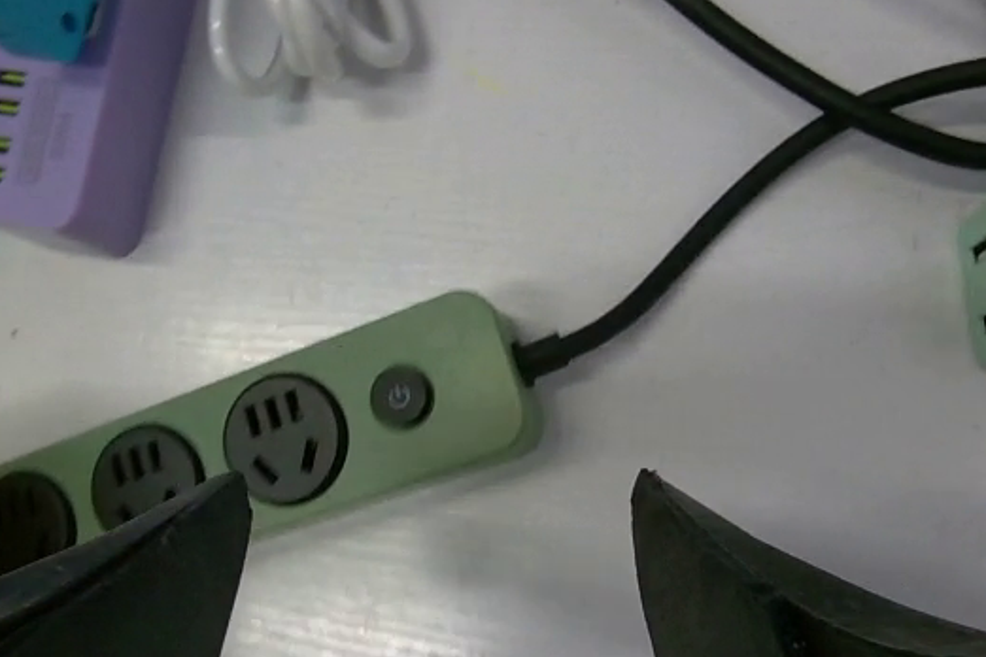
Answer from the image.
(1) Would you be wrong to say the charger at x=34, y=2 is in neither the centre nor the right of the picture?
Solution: no
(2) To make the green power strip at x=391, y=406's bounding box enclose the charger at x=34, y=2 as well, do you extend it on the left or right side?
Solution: left
